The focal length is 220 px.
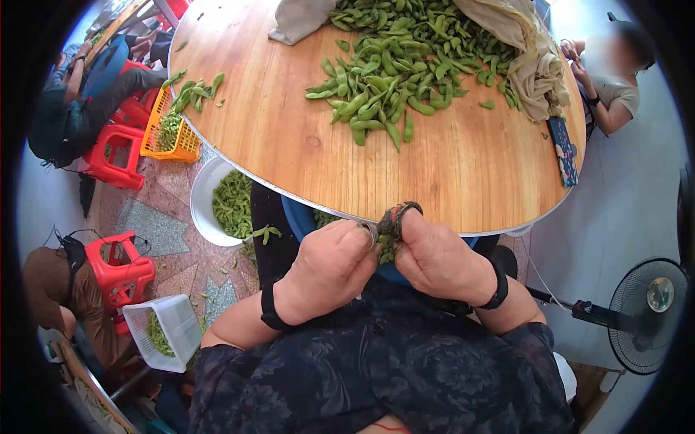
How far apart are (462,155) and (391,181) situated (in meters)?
0.115

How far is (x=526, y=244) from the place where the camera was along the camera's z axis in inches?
43.78

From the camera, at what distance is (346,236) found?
0.672 ft

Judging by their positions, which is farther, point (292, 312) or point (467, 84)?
point (467, 84)

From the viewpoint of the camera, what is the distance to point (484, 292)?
20.0 cm

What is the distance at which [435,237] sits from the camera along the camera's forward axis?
0.192 m

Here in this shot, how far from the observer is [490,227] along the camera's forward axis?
10.98 inches

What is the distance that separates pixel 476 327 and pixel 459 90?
35.8 cm

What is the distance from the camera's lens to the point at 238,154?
24.7cm

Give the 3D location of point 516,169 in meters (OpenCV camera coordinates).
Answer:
(0.263, -0.081, 0.287)

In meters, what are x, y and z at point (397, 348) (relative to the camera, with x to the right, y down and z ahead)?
(0.044, 0.137, 0.203)

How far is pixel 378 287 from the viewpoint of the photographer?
0.333 meters

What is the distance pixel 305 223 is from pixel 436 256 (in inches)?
10.03

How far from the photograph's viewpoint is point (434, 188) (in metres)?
0.271

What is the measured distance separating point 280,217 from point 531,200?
1.527 feet

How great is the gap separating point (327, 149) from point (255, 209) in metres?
0.257

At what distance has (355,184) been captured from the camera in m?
0.262

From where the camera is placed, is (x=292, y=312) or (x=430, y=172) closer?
(x=292, y=312)

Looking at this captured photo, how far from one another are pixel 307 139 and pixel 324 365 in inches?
9.96

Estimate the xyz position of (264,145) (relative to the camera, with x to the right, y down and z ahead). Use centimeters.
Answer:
(-11.4, -9.2, 25.0)
